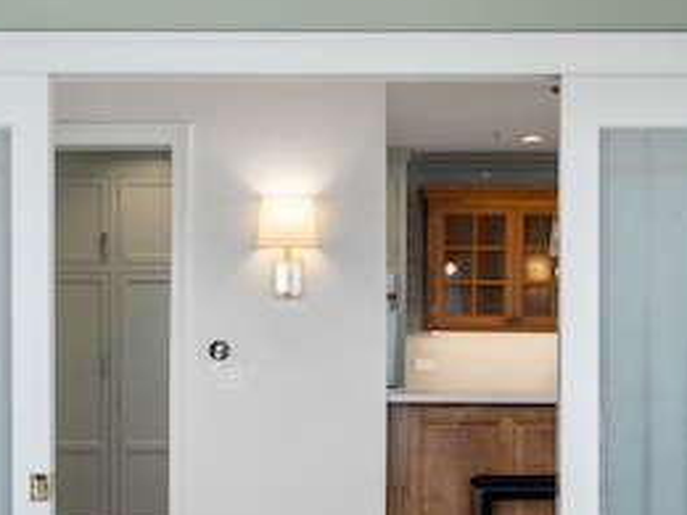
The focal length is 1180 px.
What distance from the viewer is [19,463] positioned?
3.31m

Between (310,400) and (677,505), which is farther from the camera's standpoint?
(310,400)

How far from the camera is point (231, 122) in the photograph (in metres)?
4.62

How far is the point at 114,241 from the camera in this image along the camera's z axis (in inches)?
275

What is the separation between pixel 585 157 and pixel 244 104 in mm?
1649

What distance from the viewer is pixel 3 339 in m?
3.33

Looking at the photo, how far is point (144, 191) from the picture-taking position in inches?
277

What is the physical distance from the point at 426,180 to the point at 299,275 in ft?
10.8

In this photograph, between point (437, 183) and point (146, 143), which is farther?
point (437, 183)

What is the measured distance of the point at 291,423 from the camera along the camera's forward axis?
4593 mm

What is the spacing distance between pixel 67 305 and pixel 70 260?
268mm

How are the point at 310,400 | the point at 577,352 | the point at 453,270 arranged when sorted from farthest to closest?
the point at 453,270 → the point at 310,400 → the point at 577,352

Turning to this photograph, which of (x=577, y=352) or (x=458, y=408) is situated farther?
(x=458, y=408)

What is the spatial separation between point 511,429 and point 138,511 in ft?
9.72

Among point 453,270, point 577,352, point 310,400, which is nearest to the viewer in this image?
point 577,352

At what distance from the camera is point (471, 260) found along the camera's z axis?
7607 millimetres

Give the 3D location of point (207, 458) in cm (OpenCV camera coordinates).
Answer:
(-53, 79, 457)

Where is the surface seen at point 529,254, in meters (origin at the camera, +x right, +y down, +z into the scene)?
(1.19, -0.01, 7.62)

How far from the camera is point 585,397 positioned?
3360 millimetres

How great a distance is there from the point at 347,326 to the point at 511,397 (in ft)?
2.48

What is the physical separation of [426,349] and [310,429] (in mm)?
3183

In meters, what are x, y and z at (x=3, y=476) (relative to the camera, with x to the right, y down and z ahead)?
(-0.97, 0.63, 3.31)

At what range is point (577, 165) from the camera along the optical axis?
3.39 meters
